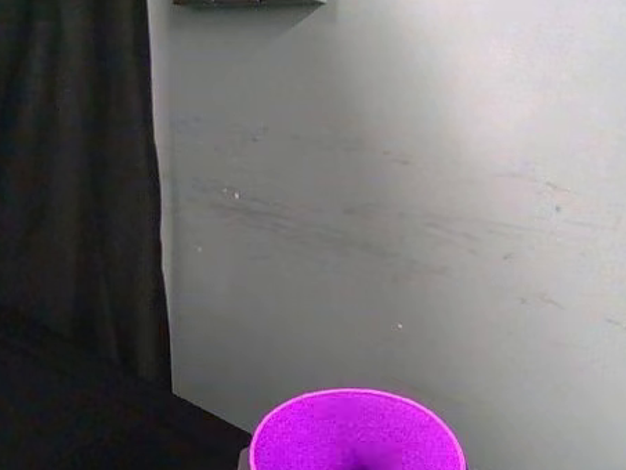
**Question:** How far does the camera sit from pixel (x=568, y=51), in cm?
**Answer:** 60.6 centimeters.

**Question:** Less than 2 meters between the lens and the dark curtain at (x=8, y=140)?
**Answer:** Yes.

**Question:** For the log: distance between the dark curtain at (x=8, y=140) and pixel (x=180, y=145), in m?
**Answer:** 0.267 meters.

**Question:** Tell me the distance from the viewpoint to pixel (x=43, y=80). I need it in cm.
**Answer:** 87.3 centimeters.

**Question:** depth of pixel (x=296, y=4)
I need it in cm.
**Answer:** 79.0 centimeters.

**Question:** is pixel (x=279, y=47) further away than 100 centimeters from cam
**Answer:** No.

